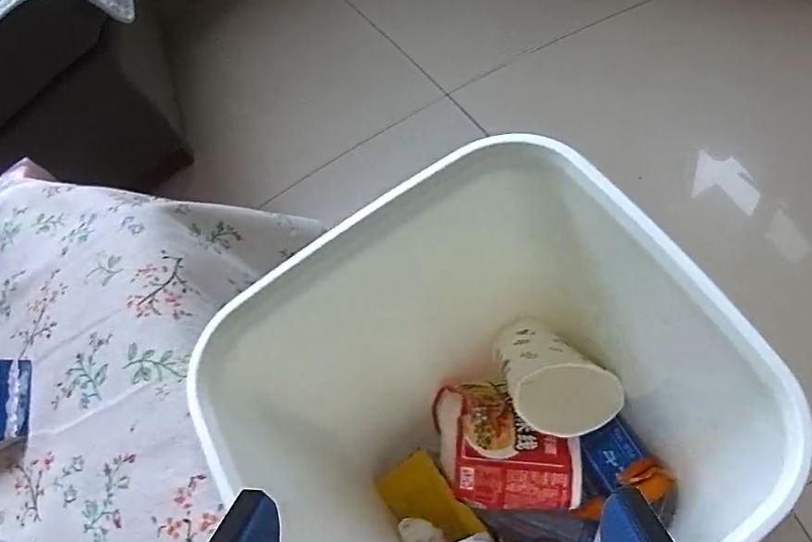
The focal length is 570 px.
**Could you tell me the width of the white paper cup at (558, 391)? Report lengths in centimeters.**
5.8 centimeters

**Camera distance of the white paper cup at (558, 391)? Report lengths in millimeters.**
366 millimeters

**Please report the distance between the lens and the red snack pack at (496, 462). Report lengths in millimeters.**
376 millimeters

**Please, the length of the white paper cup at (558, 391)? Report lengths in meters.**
0.095 meters

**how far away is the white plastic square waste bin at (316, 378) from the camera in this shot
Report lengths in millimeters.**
329 millimeters

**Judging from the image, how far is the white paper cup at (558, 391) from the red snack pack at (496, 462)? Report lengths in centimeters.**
6.3 centimeters

